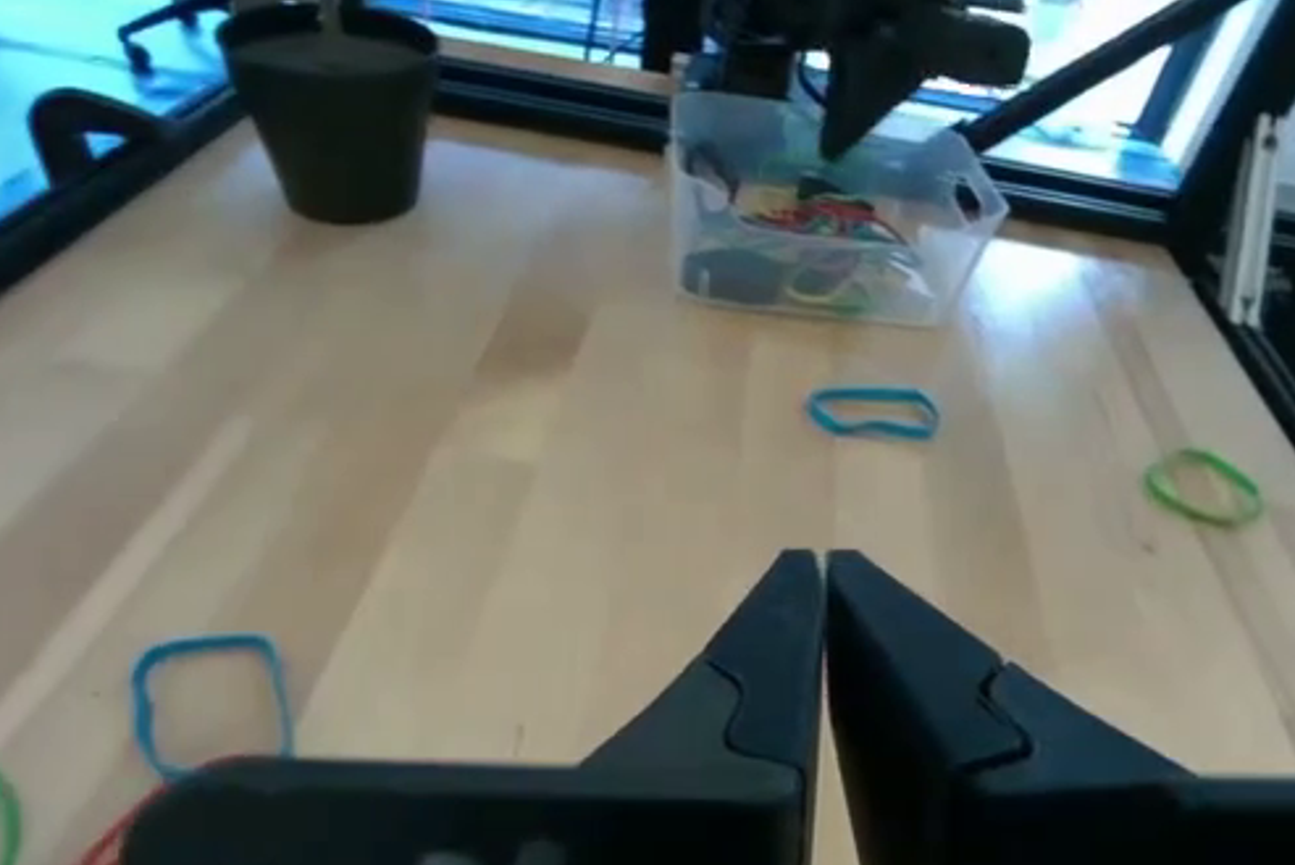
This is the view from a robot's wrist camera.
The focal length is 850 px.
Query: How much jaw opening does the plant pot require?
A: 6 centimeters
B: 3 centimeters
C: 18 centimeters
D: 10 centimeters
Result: D: 10 centimeters
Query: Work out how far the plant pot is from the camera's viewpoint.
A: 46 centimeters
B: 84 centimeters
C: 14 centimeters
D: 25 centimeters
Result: A: 46 centimeters
